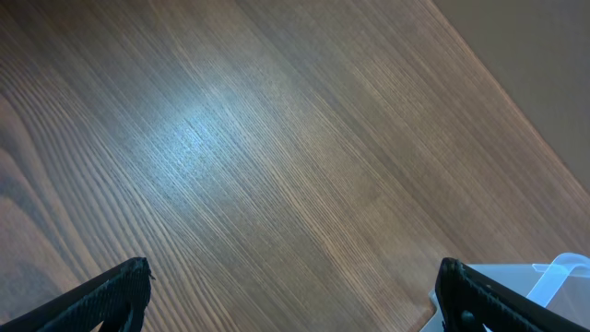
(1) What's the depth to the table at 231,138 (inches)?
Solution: 13.8 inches
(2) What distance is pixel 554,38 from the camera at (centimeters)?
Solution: 40.2 centimeters
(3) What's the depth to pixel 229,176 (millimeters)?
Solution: 340 millimeters
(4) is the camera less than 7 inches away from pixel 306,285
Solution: no
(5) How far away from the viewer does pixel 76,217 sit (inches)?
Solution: 11.7 inches
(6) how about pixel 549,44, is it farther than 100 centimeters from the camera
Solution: no
